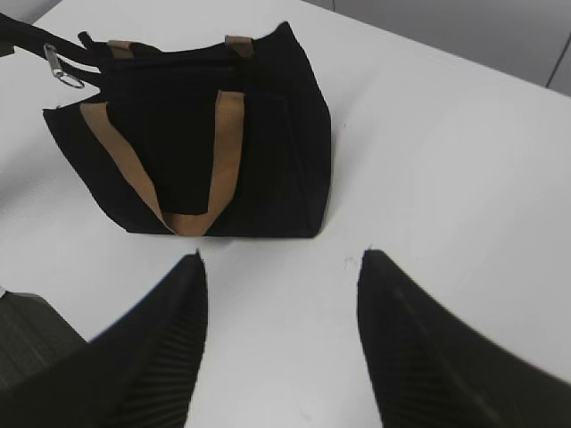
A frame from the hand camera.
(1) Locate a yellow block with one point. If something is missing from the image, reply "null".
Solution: null
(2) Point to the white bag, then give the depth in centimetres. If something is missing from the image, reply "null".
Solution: null
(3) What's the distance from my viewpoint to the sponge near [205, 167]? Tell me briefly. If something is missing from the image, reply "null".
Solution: null
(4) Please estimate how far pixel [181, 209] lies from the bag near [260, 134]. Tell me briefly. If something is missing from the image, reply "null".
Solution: The vector from pixel [181, 209] to the bag near [260, 134] has a length of 13.9 cm.
